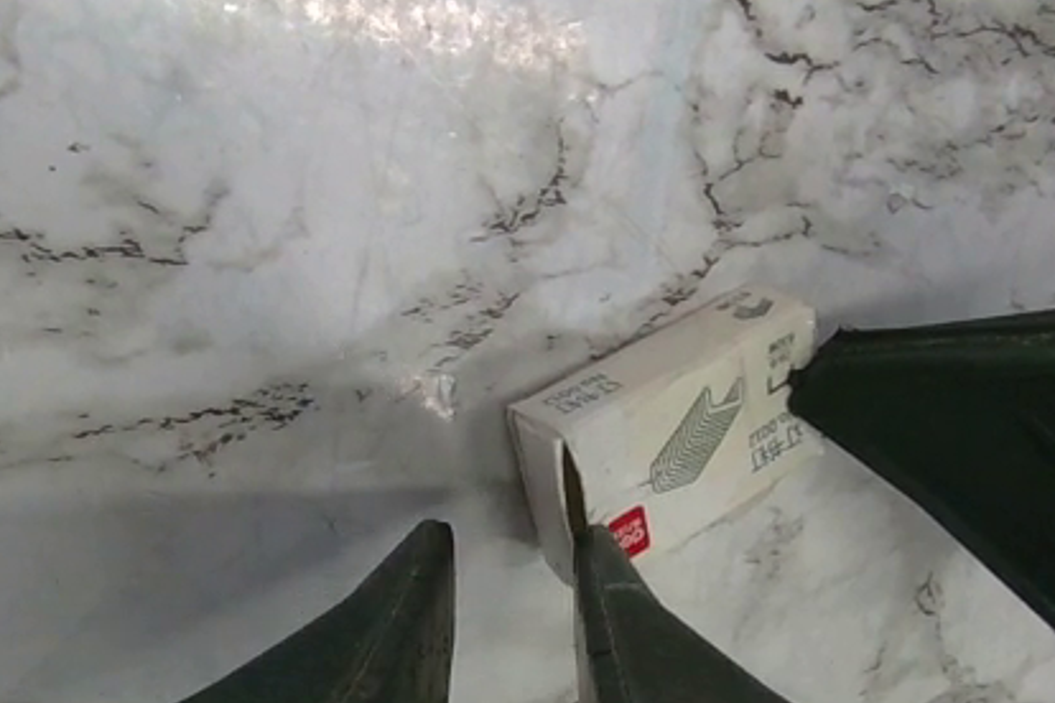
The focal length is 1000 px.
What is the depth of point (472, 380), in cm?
15.8
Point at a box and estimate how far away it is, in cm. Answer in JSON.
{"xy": [653, 441], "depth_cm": 16.1}
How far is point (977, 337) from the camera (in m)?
0.163
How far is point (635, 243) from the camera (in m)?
0.166
